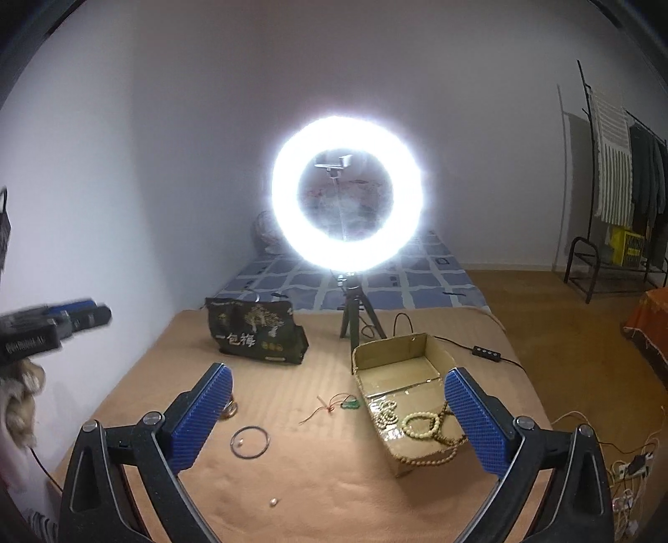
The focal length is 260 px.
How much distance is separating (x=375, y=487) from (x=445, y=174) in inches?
67.03

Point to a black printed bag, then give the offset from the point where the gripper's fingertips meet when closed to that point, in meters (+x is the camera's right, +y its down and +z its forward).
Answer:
(256,332), offset (-0.179, 0.059, 0.421)

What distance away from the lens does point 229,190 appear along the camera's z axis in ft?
3.472

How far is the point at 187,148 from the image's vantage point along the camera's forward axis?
73.0 centimetres

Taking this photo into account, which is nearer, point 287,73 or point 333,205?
point 333,205

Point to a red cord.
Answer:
[349,404]

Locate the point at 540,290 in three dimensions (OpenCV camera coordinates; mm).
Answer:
(1390, 4, 1337)

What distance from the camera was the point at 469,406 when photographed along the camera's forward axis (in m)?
0.080

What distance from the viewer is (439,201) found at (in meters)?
1.547

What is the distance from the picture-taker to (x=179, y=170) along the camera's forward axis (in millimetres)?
713

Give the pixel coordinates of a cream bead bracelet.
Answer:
(421, 422)

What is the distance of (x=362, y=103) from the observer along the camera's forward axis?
1.309 m

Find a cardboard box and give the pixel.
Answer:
(434,357)

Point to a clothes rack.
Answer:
(592, 146)

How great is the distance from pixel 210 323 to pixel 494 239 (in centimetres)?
183.9

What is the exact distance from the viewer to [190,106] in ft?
2.235

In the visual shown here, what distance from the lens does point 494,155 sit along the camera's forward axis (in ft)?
4.340

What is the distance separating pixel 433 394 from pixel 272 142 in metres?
1.679

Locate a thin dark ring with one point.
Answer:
(249, 442)

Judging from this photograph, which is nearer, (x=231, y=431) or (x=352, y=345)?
(x=231, y=431)

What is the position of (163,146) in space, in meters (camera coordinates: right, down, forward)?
(-0.575, -0.475, 0.608)

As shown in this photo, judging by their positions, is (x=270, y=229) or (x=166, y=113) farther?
(x=270, y=229)

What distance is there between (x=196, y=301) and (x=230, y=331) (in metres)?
0.411
